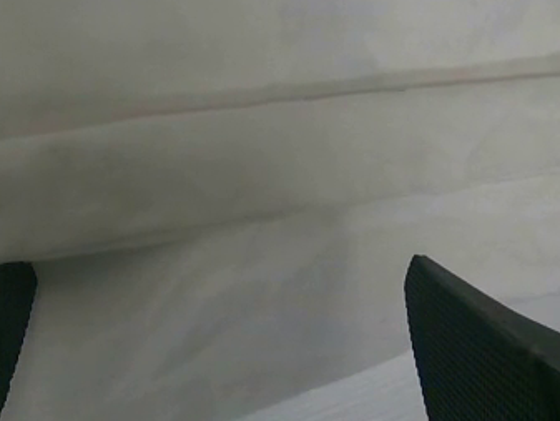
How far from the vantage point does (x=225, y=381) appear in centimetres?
18.4

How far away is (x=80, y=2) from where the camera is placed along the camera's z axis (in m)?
0.145

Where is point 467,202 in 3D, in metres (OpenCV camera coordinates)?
(0.060, -0.003, 0.214)

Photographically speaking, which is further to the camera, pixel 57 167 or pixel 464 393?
pixel 57 167

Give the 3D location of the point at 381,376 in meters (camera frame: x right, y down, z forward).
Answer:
(0.032, 0.053, 0.212)

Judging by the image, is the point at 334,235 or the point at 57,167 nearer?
the point at 57,167

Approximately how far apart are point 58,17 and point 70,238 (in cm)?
5.1

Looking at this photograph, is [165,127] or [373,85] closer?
[165,127]

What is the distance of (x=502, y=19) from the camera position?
0.668 ft

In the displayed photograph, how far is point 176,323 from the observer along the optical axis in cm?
17.2

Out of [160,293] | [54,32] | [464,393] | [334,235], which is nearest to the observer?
[464,393]

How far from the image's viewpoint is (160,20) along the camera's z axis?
6.10 inches

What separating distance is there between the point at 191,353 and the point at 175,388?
0.035ft

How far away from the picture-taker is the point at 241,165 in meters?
0.171

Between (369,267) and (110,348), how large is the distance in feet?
0.265

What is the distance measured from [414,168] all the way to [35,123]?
11.0cm

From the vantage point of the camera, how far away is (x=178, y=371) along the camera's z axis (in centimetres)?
17.6

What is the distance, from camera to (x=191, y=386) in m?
0.179

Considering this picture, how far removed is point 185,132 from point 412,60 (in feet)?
0.239

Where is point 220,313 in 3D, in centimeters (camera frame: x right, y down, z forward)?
(-1.7, 2.8, 17.8)

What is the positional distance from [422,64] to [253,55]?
0.055m

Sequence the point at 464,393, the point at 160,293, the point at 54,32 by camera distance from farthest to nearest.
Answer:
the point at 160,293 > the point at 54,32 > the point at 464,393

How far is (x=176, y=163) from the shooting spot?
16.3 cm
